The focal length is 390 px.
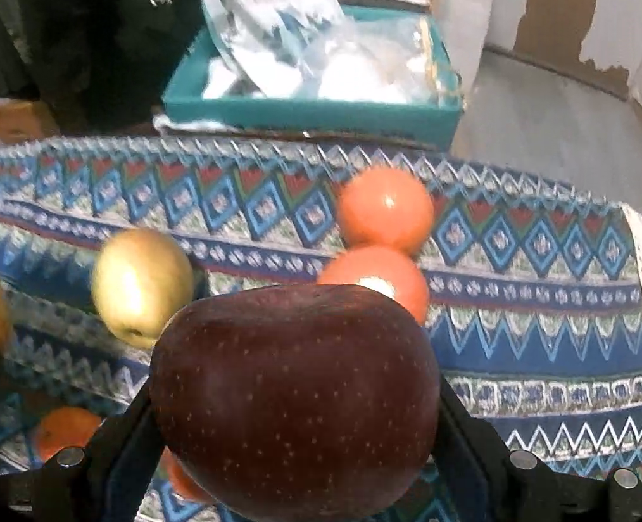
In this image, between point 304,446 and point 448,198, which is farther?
point 448,198

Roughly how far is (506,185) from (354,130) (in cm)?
19.5

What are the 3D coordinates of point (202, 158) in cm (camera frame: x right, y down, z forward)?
(-9.8, -8.7, 30.9)

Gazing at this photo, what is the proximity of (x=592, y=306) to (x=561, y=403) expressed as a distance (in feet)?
0.275

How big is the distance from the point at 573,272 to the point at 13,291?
1.463ft

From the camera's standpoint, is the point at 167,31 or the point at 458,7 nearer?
the point at 167,31

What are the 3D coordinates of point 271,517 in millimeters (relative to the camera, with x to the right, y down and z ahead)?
(-11, 60, 77)

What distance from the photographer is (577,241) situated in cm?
27.1

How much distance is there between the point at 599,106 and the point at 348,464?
1.625 m

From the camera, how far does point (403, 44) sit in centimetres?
37.9

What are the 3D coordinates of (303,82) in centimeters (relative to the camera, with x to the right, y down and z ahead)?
(-1.9, -22.3, 45.3)

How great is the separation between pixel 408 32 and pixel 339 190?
0.214 metres

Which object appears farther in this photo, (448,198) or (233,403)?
(448,198)

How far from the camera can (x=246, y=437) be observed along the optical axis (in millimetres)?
71

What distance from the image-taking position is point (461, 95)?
1.339 feet

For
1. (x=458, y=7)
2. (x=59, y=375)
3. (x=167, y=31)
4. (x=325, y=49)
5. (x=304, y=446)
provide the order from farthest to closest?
(x=458, y=7) → (x=167, y=31) → (x=325, y=49) → (x=59, y=375) → (x=304, y=446)

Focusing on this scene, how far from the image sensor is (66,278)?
259mm

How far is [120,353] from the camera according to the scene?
0.772ft

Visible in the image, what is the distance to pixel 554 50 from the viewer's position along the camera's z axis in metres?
1.169

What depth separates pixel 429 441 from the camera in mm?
85

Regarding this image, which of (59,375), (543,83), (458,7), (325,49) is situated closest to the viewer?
(59,375)

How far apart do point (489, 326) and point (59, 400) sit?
0.301 metres

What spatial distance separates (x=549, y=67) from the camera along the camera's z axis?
1238mm
